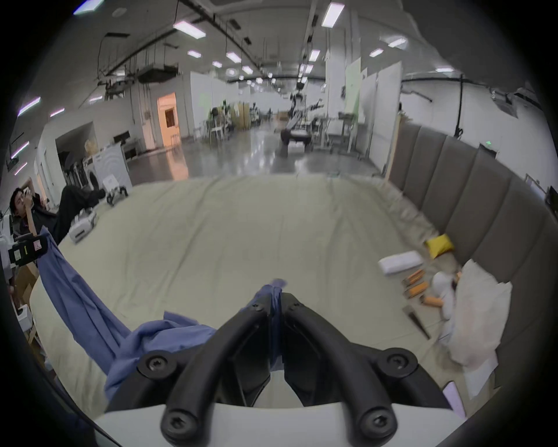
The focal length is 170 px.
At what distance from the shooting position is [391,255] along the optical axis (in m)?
0.366

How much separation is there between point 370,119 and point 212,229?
343.6 centimetres

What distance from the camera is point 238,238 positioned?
462 millimetres

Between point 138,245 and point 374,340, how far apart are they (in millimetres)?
701

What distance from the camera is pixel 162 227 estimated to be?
0.502 metres

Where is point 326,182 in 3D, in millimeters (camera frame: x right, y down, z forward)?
(226, -197, 753)

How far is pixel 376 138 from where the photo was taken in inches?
91.24

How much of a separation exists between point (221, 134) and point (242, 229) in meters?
5.359

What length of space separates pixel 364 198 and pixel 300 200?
0.281 meters

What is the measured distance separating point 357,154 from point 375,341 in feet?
12.039

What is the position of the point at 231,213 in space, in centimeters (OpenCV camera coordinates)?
(-16.7, -3.7, 56.1)

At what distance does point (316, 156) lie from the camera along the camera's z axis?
2927 millimetres

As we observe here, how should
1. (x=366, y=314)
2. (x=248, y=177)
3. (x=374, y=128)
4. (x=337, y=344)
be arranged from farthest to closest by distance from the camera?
(x=374, y=128), (x=248, y=177), (x=366, y=314), (x=337, y=344)

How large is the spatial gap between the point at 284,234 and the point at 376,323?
0.327 meters

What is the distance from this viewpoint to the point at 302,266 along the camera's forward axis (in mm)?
383

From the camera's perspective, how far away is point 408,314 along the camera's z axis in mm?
254

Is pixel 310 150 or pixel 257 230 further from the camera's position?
pixel 310 150

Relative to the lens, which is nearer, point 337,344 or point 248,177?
point 337,344

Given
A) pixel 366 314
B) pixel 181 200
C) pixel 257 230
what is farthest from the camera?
pixel 181 200

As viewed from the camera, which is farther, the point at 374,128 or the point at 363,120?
the point at 363,120

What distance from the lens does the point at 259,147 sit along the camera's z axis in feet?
12.085

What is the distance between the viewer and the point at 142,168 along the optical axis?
3.424 meters

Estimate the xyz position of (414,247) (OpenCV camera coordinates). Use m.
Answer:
(0.419, 0.074, 0.395)
